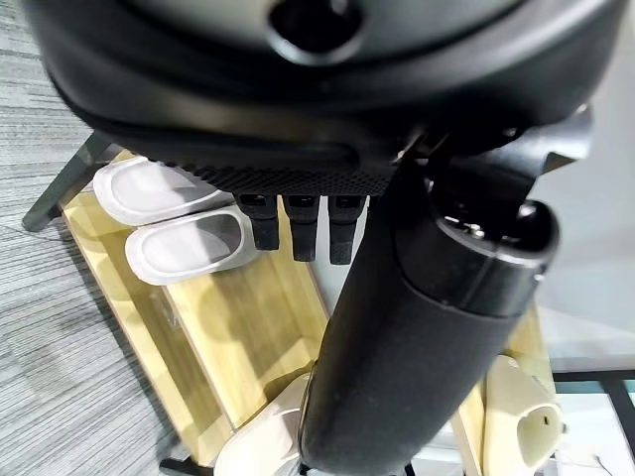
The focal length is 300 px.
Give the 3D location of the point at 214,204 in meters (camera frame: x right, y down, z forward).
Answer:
(-0.160, -0.061, 0.408)

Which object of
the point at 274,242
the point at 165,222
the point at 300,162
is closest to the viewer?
the point at 300,162

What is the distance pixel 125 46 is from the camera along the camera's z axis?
0.04m

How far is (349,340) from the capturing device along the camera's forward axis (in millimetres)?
71

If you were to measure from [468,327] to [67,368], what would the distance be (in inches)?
28.17

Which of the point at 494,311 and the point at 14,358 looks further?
the point at 14,358

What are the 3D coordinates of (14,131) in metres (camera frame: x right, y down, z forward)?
(-0.553, -0.205, 0.511)

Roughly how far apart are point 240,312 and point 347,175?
0.47m

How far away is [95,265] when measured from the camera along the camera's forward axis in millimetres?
506

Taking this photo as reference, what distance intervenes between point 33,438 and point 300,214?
0.68 metres

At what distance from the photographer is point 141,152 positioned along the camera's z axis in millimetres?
61

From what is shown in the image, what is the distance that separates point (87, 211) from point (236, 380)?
0.38 m

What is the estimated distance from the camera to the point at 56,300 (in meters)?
0.53

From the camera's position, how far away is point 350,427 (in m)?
0.08

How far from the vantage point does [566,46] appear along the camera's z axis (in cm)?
4.2

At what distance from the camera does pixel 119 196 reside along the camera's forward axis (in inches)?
13.25

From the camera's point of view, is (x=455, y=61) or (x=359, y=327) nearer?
(x=455, y=61)

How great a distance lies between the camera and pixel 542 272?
2.08 inches

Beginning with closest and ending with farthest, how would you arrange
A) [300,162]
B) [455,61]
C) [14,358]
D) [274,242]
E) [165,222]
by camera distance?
1. [455,61]
2. [300,162]
3. [274,242]
4. [165,222]
5. [14,358]

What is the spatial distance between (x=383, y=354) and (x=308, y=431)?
49mm

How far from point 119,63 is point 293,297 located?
56.1 centimetres

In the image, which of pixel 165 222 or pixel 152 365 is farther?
pixel 152 365

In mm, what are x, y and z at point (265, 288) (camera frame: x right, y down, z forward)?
(-125, 72, 560)
